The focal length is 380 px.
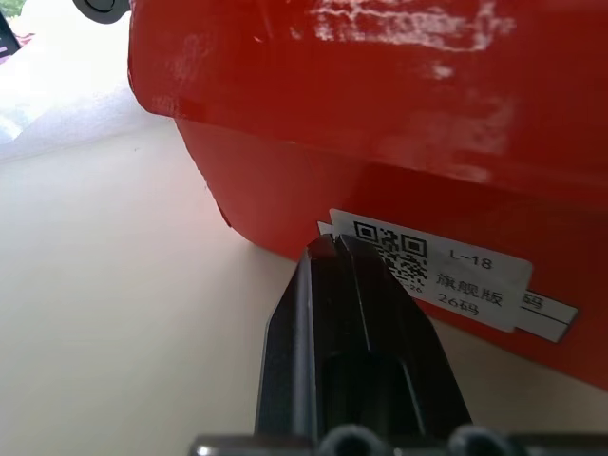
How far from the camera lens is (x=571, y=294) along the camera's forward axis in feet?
0.23

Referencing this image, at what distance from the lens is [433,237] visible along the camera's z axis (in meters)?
0.08

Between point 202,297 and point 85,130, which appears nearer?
point 202,297

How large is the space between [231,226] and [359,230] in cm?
7.1

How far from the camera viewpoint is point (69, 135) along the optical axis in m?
0.26

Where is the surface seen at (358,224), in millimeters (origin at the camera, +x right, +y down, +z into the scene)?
(13, -1, 90)

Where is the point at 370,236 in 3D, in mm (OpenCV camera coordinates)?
(16, 1, 91)

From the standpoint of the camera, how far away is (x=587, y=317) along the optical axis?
73mm

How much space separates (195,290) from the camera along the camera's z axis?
0.13 metres

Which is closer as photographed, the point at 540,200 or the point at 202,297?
the point at 540,200

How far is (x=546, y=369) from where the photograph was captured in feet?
0.32

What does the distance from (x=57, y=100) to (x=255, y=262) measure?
0.30 meters

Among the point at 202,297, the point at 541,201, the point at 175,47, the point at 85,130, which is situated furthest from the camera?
the point at 85,130

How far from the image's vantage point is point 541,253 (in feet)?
0.22

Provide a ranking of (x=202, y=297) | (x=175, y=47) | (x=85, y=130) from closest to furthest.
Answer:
(x=175, y=47)
(x=202, y=297)
(x=85, y=130)

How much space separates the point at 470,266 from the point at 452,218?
1.4 centimetres

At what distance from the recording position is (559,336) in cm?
8.2

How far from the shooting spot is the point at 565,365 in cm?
9.1

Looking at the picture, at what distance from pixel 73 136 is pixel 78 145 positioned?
20 mm

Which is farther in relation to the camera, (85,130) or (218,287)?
(85,130)

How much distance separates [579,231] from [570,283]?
1.3 cm

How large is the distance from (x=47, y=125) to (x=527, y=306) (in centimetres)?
33.5

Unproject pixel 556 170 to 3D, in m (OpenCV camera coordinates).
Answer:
(0.041, -0.010, 0.060)
